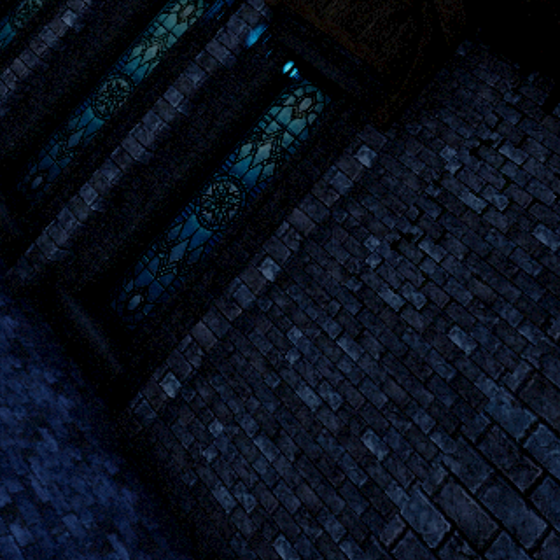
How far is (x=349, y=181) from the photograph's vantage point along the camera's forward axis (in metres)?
7.19

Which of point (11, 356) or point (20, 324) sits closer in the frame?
point (11, 356)

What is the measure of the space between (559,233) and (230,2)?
6.24m

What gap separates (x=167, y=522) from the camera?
7615mm

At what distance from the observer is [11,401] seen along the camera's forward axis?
24.7 ft

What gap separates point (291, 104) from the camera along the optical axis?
27.2 ft

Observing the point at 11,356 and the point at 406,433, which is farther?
the point at 11,356

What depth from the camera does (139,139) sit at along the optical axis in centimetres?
875

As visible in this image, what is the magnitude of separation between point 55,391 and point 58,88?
16.3 ft

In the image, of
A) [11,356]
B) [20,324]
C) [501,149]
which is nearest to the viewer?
[501,149]

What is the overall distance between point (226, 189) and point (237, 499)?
13.5ft

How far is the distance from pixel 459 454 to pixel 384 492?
368 centimetres

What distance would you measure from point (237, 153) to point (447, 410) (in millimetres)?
4769

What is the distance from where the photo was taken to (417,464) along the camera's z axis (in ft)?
21.4

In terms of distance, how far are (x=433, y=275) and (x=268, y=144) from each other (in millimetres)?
3324

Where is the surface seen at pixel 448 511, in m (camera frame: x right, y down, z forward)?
(0.96, 1.25, 3.24)

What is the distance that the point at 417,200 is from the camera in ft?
22.4

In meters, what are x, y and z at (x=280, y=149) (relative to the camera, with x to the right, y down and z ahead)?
(0.04, -1.98, 8.27)

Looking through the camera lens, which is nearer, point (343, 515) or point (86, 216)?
point (343, 515)

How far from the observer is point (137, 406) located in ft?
26.6

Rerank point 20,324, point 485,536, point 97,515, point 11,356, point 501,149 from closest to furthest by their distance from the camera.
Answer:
1. point 485,536
2. point 501,149
3. point 97,515
4. point 11,356
5. point 20,324

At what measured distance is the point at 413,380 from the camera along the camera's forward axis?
6.63 metres

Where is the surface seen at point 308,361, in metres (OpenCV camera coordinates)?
(0.42, 0.94, 7.23)
